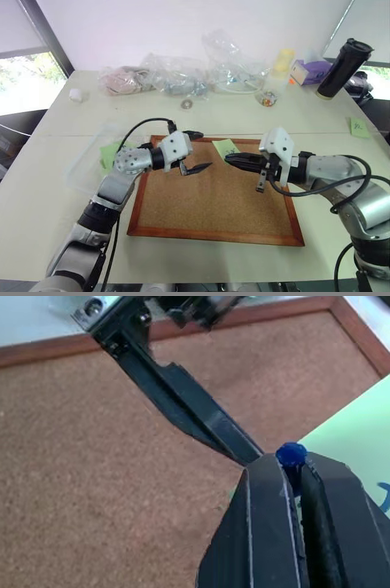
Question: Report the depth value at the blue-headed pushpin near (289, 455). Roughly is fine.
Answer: Around 0.10 metres

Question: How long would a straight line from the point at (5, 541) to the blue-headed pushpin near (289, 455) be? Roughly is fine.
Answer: Around 0.17 metres

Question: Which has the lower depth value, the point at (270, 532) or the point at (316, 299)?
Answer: The point at (270, 532)

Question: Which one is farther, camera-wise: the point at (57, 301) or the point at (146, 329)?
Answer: The point at (57, 301)

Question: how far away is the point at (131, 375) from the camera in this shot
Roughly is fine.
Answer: Around 0.16 metres

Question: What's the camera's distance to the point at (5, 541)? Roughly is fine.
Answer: Around 0.22 metres

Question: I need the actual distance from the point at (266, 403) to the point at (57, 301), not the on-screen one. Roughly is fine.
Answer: Around 0.18 metres

